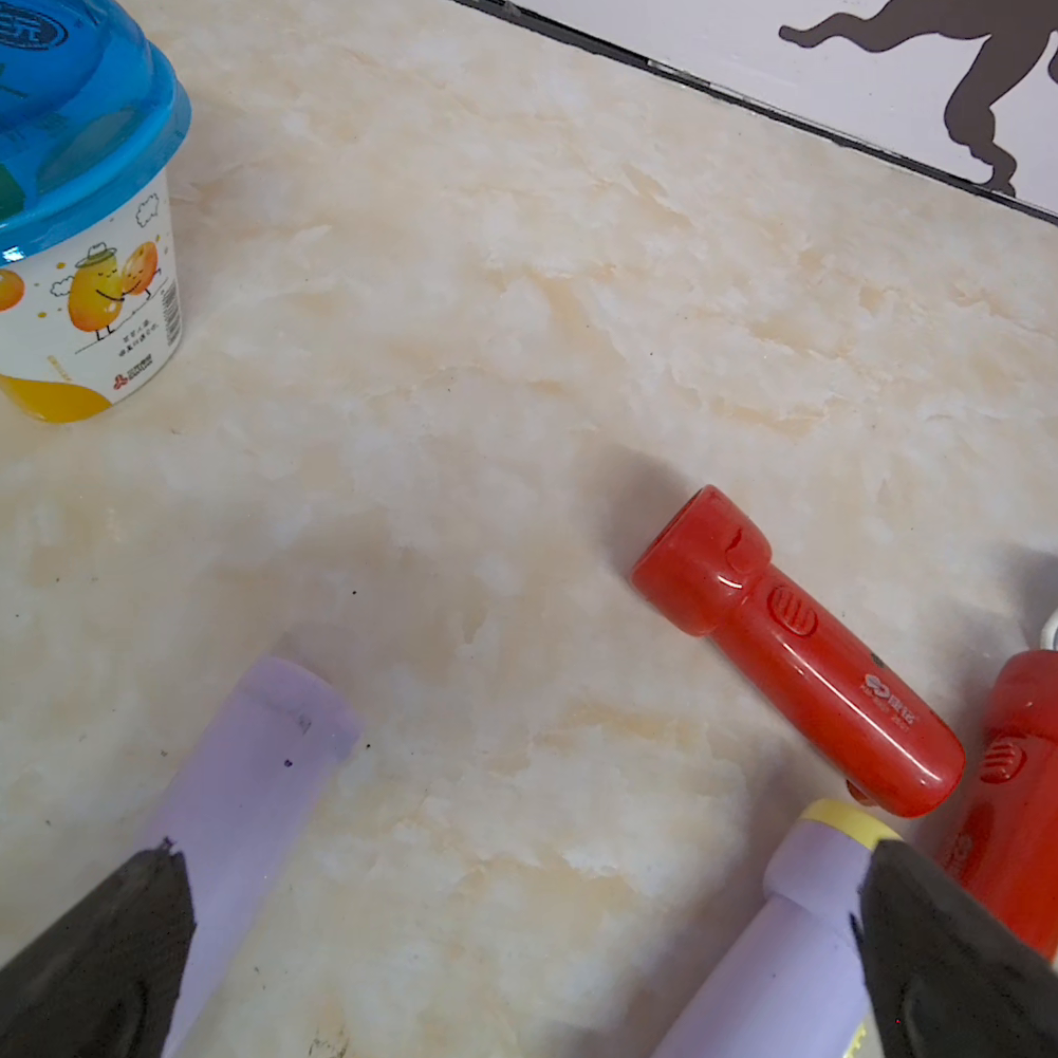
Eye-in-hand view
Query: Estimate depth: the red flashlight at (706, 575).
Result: Depth: 23.7 centimeters.
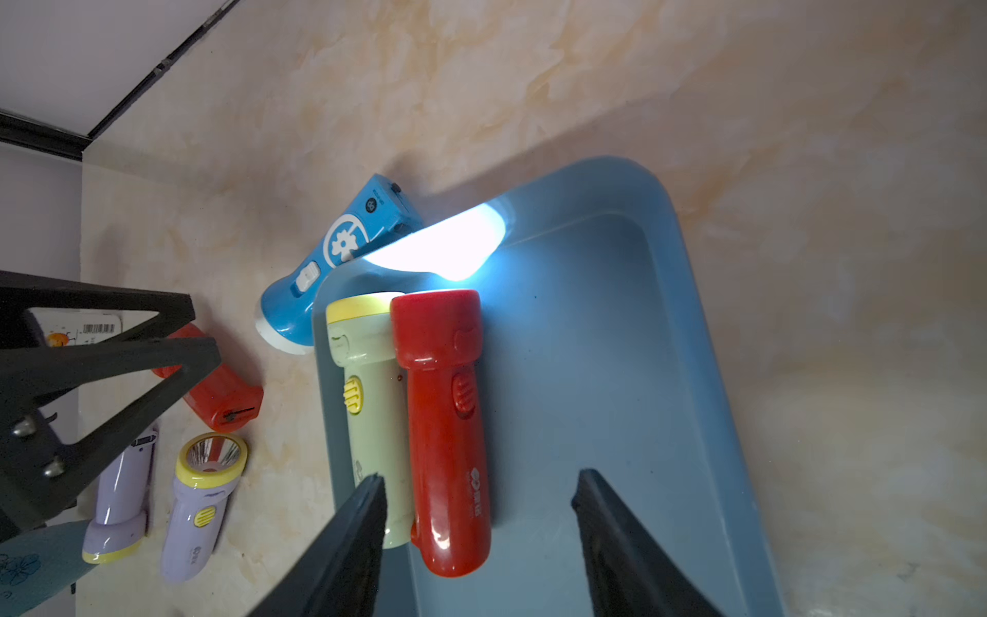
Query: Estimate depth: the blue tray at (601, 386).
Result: Depth: 16.4 centimeters.
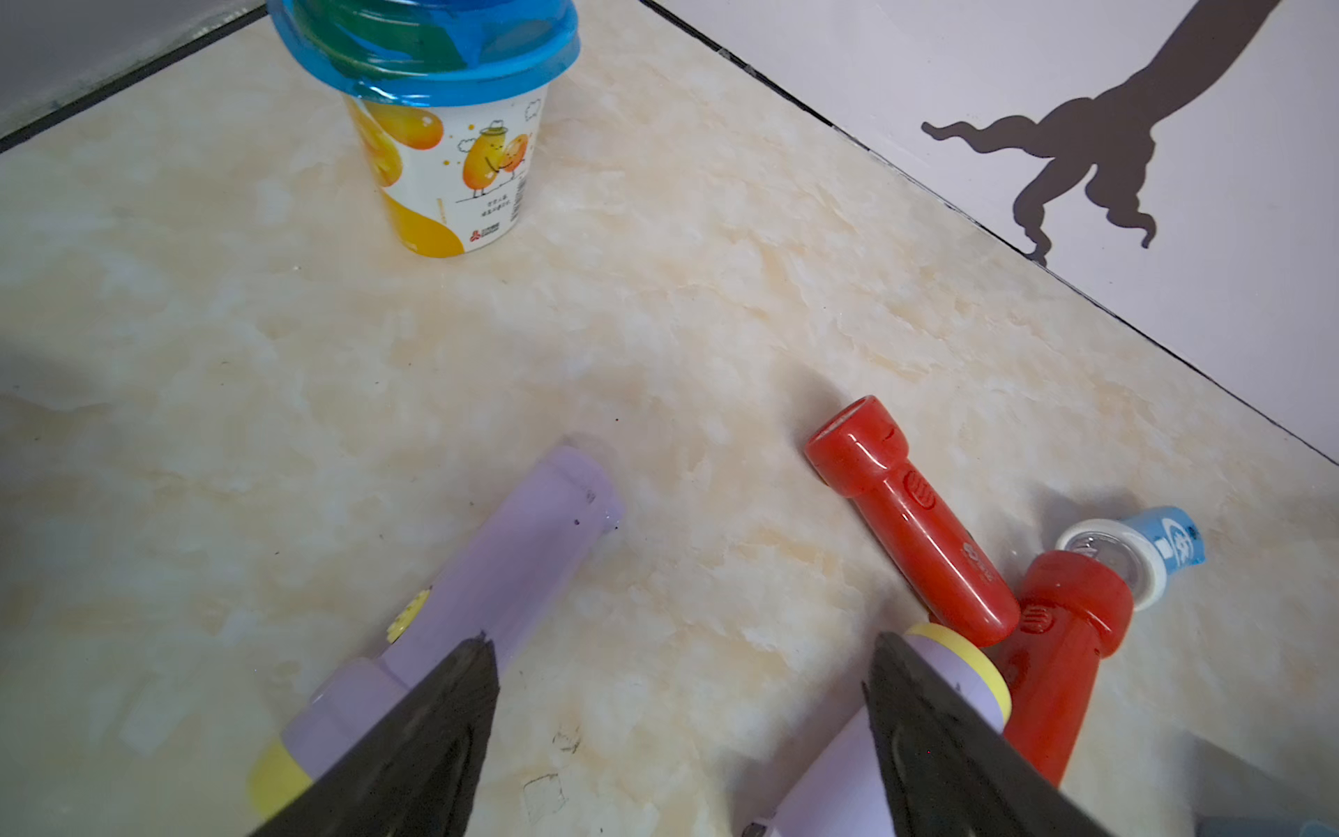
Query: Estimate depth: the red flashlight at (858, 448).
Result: Depth: 22.4 centimeters.
